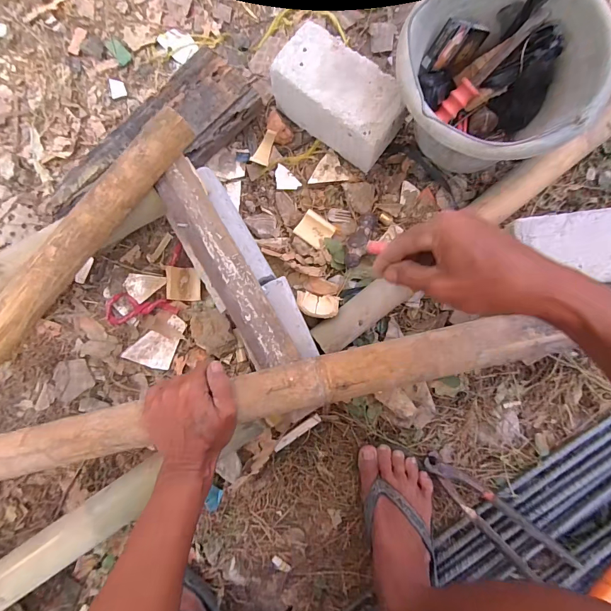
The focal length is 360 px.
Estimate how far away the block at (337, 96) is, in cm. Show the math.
Edges: (277, 53), (395, 136)
Real span ≈ 23.0 cm
Span in the image = √((395 - 277)² + (136 - 53)²) = 144 px
Depth = focal length · real span / span in the image = 360 · 23.0 / 144 = 57.5 cm
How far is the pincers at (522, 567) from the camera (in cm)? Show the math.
Edges: (424, 458), (581, 567)
Real span ≈ 27.2 cm
Span in the image = √((581 - 424)² + (567 - 458)²) = 191 px
Depth = focal length · real span / span in the image = 360 · 27.2 / 191 = 51.3 cm
